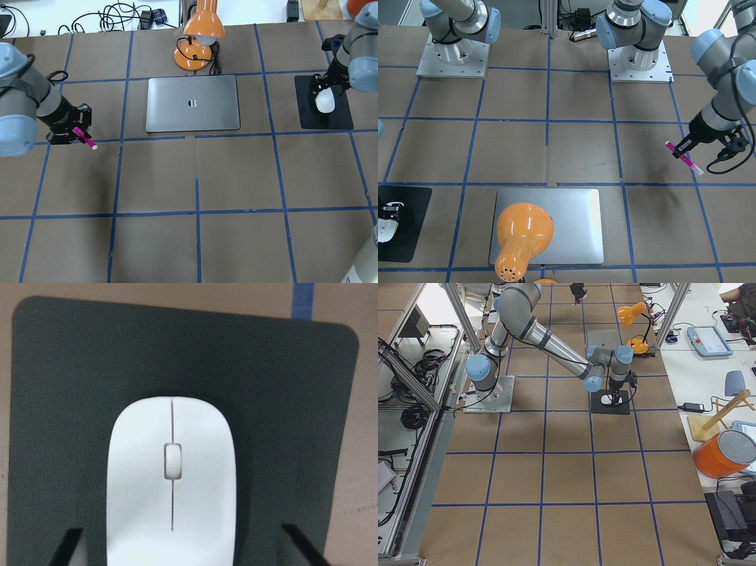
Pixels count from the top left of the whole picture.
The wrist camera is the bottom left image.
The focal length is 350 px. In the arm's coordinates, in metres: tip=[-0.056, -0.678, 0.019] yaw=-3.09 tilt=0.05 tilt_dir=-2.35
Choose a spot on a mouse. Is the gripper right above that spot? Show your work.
Mouse: pixel (171, 487)
Where the gripper would land: (179, 537)
Error right in the image ≈ -0.004 m
Error up in the image ≈ 0.025 m
Image right, in the arm's axes = (cos(yaw), sin(yaw)) = (cos(-3.09), sin(-3.09)) = (-0.999, -0.052)
Image up, in the arm's axes = (-sin(yaw), cos(yaw)) = (0.052, -0.999)
Move = error right × image right + error up × image up = -0.004 × (-0.999, -0.052) + 0.025 × (0.052, -0.999) = (0.005, -0.025) m
New position = tip + move = (-0.056, -0.678) + (0.005, -0.025) = (-0.051, -0.703) m
Distance to move = √(0.005² + (-0.025)²) = 0.025 m
Lined up (within 0.02 m)? 0.025 ≥ 0.02, so no
